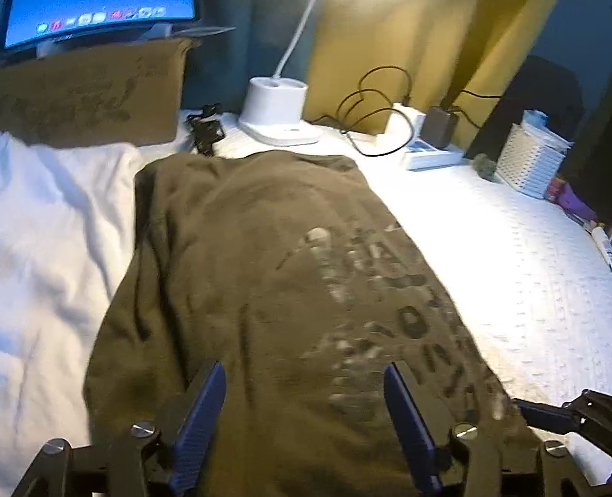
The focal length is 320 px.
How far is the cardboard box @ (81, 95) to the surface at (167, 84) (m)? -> Just about 0.100 m.
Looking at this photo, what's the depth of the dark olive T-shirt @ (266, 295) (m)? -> The dark olive T-shirt @ (266, 295) sits about 0.173 m away.
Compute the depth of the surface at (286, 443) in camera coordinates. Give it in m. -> Maybe 0.121 m.
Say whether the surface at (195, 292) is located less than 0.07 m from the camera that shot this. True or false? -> false
